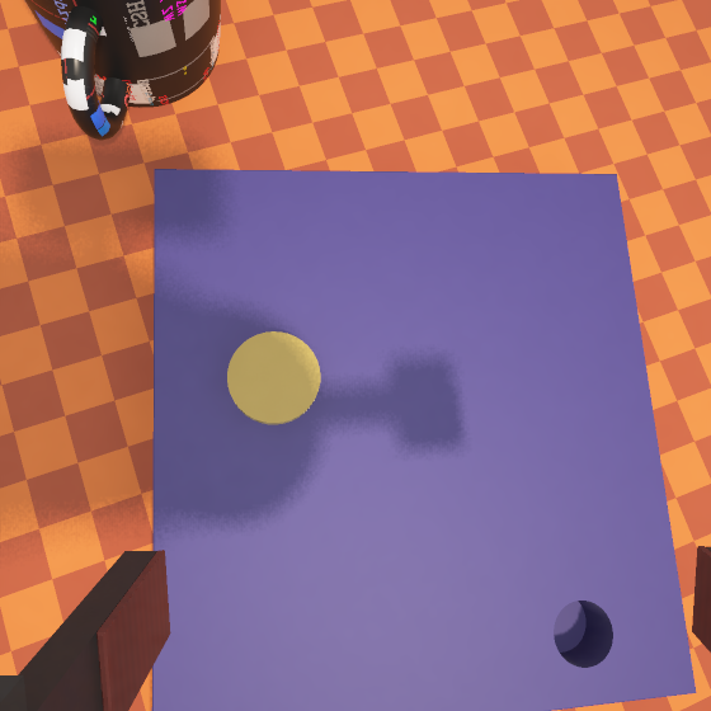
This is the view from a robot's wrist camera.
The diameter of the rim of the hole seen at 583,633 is 2.2 cm.
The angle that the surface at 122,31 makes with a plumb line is 2°.
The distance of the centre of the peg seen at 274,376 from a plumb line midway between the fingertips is 6.3 cm.
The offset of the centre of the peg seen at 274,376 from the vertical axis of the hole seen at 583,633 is 14.3 cm.
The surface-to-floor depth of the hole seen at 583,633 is 1.9 cm.
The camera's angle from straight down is 14°.
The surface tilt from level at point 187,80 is 84°.
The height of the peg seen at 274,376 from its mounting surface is 0.7 cm.
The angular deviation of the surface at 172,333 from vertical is 90°.
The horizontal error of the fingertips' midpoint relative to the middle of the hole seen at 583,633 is 8.9 cm.
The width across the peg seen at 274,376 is 3.2 cm.
